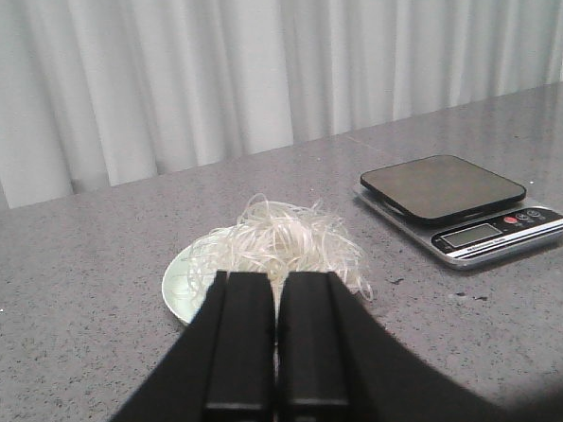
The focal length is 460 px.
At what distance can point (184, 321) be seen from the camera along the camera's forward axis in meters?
0.379

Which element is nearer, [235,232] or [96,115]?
[235,232]

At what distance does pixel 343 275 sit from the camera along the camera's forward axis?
37.6 cm

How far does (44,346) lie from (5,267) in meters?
0.179

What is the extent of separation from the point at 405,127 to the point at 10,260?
2.163ft

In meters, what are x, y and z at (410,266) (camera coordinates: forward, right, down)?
(0.449, 0.123, 0.053)

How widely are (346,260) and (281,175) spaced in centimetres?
32.6

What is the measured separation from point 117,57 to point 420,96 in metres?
0.577

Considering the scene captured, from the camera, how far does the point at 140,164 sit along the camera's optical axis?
74.2 centimetres

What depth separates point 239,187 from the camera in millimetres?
672

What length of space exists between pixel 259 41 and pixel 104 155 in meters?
0.306

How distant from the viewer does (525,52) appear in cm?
98.4

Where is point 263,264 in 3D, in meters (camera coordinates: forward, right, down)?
(0.372, -0.014, 0.043)

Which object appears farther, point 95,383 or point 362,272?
point 362,272

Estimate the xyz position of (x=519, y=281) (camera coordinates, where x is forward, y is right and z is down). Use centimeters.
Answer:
(41.2, 20.8, 6.1)

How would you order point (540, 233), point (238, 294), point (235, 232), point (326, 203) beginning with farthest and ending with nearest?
point (326, 203) → point (540, 233) → point (235, 232) → point (238, 294)

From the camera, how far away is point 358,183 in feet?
2.099

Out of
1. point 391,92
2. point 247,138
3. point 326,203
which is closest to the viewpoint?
point 326,203

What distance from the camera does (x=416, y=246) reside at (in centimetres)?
47.8

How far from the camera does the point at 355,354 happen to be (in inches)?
3.07

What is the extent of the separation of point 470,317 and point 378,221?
0.176 meters

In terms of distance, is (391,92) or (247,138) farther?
(391,92)

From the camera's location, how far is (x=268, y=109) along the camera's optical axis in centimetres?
79.8
